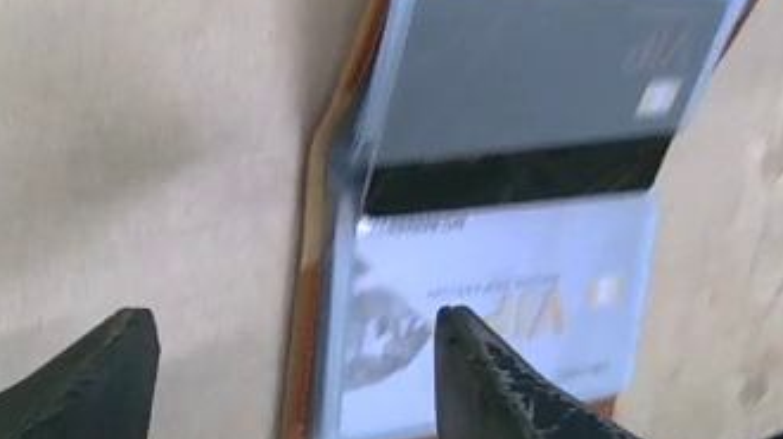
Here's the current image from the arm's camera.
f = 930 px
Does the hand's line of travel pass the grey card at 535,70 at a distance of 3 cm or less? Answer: No.
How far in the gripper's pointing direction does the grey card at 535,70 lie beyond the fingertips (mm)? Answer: 64 mm.
